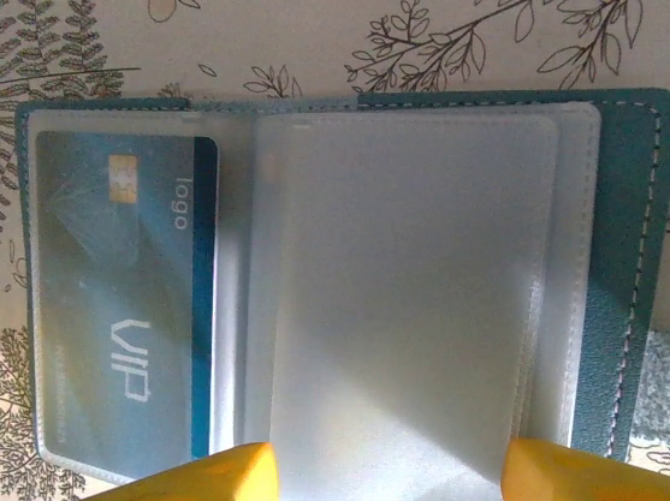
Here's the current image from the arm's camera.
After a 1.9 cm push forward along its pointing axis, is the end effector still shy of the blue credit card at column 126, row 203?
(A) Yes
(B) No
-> A
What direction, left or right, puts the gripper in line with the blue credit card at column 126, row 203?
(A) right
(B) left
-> B
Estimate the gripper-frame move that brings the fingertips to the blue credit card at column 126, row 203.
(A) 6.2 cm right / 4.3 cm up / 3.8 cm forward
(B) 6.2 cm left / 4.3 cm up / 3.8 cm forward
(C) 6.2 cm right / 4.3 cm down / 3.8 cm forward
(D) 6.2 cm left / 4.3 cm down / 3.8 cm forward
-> B
